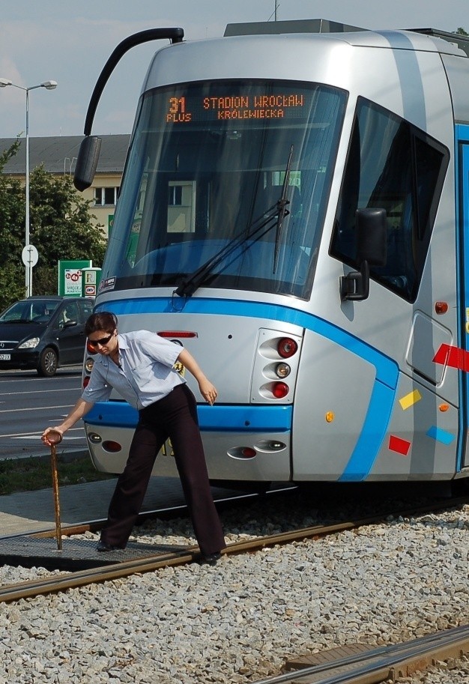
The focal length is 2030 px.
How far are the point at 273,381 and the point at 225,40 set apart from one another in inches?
116

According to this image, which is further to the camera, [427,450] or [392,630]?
[427,450]

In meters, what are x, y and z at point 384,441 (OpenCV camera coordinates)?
(1.07, 0.71, 14.44)

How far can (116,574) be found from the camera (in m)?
11.9

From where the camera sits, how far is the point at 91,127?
15.3 metres

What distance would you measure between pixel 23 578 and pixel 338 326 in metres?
3.08

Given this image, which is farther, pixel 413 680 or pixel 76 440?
pixel 76 440

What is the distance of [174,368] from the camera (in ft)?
43.8

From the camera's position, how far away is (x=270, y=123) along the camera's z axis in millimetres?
14424

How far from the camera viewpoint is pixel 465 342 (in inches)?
612

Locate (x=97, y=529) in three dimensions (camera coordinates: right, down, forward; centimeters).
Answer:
(-100, 137, 1484)

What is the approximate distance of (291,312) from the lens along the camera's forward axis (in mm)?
13648

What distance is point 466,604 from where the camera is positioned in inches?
433

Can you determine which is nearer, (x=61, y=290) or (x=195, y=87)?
(x=195, y=87)

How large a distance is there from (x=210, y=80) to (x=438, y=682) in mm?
7177

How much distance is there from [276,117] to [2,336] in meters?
32.6

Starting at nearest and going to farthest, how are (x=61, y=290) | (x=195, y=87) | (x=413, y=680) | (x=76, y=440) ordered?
(x=413, y=680)
(x=195, y=87)
(x=76, y=440)
(x=61, y=290)

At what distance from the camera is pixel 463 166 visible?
15661 millimetres

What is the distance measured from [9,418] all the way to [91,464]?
9495mm

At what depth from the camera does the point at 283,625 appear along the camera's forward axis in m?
10.0

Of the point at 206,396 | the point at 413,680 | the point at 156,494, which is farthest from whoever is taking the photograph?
the point at 156,494

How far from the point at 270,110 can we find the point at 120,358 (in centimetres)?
250

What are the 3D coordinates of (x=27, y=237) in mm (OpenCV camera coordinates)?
(-7247, -3669, 70846)
